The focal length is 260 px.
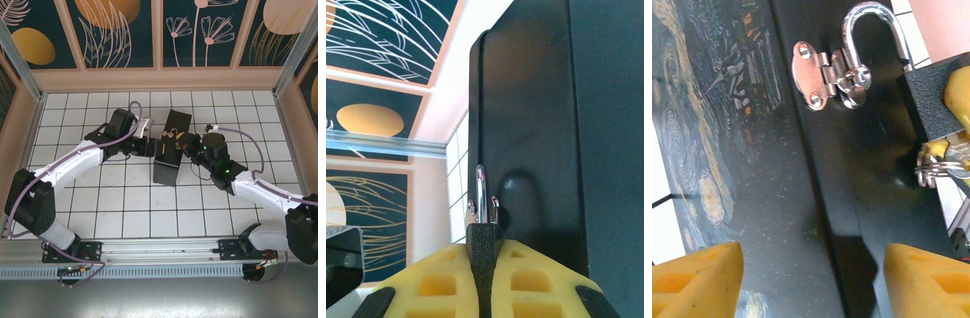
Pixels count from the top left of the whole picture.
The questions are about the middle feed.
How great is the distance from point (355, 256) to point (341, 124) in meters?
0.652

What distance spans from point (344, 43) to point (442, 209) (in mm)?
512

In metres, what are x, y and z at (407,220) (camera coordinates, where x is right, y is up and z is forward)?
(-0.228, -0.179, 0.755)

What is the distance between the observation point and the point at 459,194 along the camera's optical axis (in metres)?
0.691

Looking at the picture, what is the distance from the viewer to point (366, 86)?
24.17 inches

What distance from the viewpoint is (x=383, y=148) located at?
2.633ft

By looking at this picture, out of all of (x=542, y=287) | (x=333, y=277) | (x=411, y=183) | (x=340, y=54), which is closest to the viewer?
(x=542, y=287)

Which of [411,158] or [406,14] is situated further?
[411,158]

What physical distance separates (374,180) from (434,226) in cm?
22.7

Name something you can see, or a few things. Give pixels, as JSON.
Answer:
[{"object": "dark box", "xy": [582, 133]}]

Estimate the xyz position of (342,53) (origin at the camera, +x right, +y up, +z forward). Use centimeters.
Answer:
(-29.4, 21.7, 52.7)

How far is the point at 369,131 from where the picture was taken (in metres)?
0.775

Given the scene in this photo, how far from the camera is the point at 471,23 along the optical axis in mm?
502

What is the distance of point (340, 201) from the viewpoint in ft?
2.316

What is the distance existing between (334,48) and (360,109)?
0.195 m

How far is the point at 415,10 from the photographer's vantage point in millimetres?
468

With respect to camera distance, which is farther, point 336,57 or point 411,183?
point 411,183

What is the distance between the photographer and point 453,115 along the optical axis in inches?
29.39
